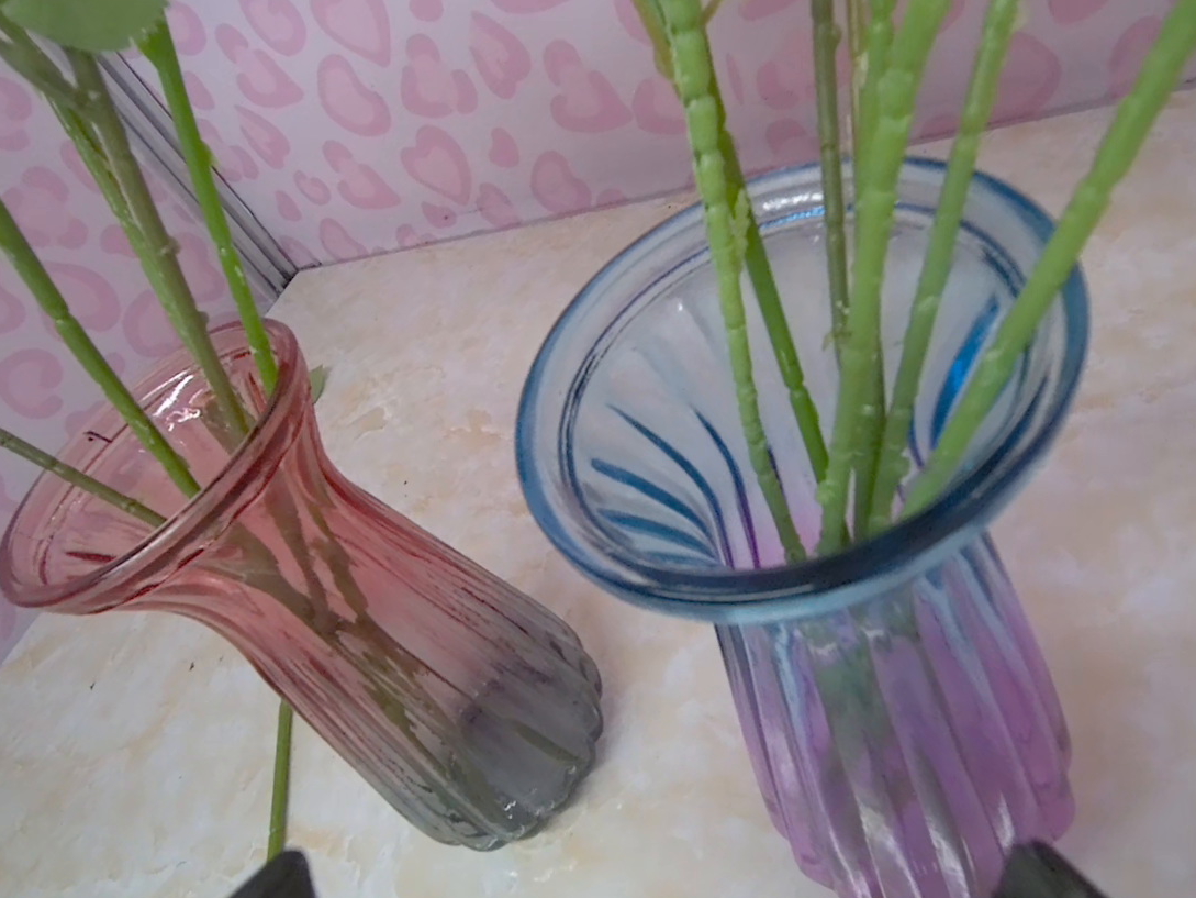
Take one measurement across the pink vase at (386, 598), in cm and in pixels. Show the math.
Actual size ≈ 22.0 cm
Edge pixels: (84, 429), (599, 717)
Apparent size = √((599 − 84)² + (717 − 429)²) = 590 px
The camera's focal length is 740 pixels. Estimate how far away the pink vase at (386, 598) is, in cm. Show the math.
Depth = focal length × actual size / apparent size = 740 × 22.0 / 590 = 27.6 cm
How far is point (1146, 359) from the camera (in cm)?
35.4
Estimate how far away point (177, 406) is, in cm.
24.6
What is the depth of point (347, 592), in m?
0.24
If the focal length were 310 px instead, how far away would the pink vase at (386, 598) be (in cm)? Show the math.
Depth = focal length × actual size / apparent size = 310 × 22.0 / 590 = 11.6 cm
